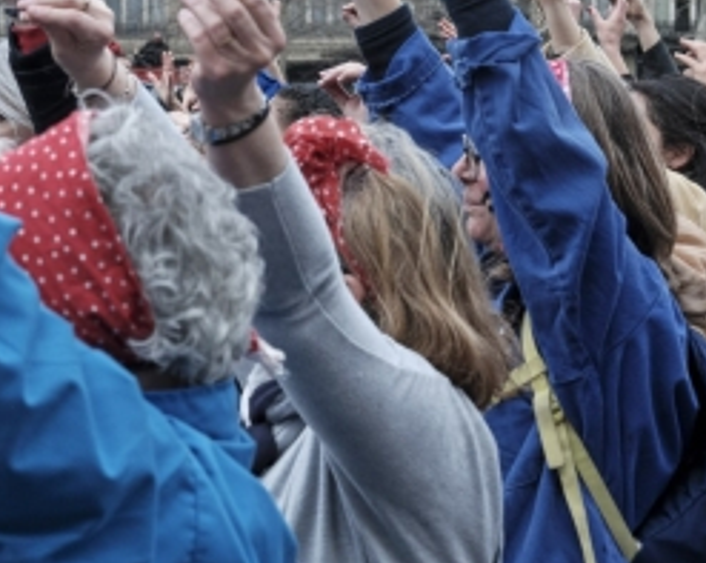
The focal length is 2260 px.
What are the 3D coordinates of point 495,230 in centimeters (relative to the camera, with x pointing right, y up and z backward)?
(28, 10, -452)

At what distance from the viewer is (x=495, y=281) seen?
4.58m

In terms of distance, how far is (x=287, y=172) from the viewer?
2814 mm

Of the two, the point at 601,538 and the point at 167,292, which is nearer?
the point at 167,292

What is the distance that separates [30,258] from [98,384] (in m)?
0.22

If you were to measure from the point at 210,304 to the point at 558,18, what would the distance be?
3.41 meters

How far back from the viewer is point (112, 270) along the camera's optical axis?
7.47ft

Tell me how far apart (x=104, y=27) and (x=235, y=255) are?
73 cm

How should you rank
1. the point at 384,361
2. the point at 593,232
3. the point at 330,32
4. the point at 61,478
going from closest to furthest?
1. the point at 61,478
2. the point at 384,361
3. the point at 593,232
4. the point at 330,32

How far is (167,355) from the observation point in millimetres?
2310

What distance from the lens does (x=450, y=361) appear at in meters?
3.38

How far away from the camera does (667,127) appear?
6.75 m

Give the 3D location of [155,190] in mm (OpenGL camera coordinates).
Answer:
(-200, 93, -2286)

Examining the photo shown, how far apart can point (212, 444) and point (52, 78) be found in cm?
123

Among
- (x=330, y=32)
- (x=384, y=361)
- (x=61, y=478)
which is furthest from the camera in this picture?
(x=330, y=32)

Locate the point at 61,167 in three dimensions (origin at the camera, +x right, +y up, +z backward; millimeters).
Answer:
(-295, 116, -2282)

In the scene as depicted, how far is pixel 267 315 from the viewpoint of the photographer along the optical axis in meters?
2.89

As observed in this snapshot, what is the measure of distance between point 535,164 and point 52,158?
1798mm

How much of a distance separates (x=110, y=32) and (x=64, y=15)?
67 millimetres

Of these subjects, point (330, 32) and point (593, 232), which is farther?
point (330, 32)

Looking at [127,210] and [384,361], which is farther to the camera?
[384,361]

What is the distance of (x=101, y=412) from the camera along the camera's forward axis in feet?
6.84

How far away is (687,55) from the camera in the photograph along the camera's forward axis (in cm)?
795
